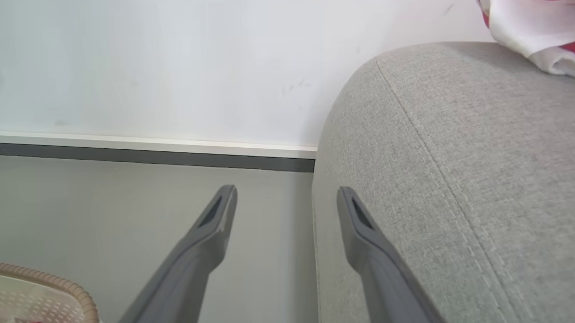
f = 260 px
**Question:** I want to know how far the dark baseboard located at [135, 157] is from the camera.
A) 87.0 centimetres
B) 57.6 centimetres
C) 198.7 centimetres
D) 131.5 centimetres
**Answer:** B

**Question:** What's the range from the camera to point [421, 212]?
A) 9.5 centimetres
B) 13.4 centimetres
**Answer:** B

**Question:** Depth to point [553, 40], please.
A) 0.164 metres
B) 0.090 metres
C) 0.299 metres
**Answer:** A

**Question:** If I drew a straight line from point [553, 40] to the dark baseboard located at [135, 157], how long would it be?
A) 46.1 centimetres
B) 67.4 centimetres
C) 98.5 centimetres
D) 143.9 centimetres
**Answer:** B

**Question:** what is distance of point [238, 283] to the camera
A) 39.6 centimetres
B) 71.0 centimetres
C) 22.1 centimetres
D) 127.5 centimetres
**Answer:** A

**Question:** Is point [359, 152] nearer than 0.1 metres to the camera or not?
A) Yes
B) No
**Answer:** B

